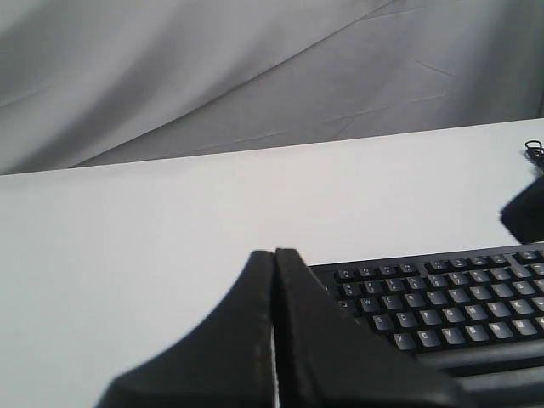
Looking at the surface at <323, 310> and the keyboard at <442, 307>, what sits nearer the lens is the surface at <323, 310>.
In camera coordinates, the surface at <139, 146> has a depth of 0.966 m.
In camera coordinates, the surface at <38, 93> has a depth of 0.830 m.
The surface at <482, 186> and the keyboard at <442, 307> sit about 0.252 m from each other.
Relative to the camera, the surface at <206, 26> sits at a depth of 0.853 m.
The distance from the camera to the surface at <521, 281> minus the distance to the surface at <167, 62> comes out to -0.511 m.
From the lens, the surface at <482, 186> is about 0.534 m away.
